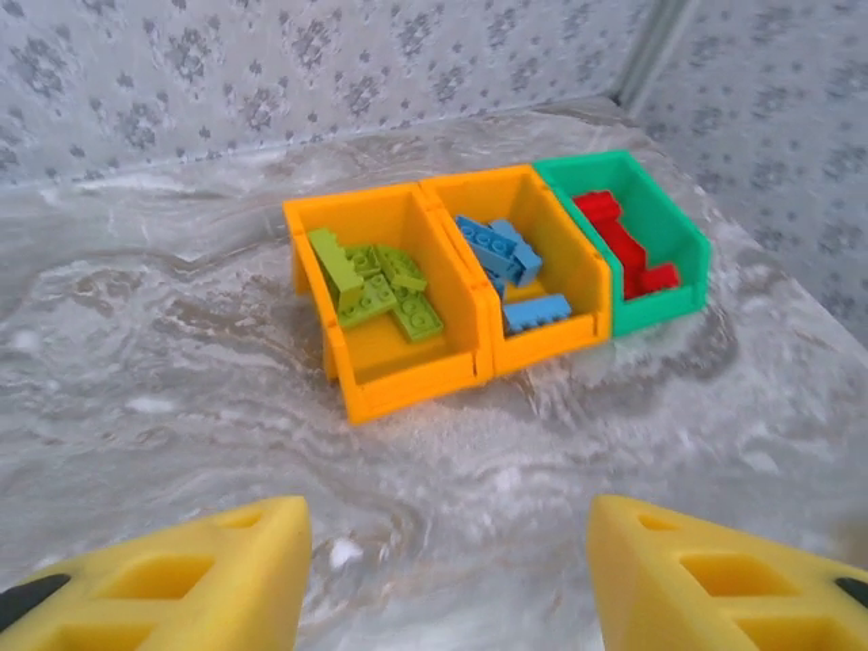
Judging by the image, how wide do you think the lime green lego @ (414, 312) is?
The lime green lego @ (414, 312): about 32 mm.
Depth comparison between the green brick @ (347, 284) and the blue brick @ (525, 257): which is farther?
I'd go with the blue brick.
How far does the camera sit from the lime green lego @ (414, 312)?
The lime green lego @ (414, 312) sits about 466 mm away.
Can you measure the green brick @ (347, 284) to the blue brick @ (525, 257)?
Roughly 177 mm in a straight line.
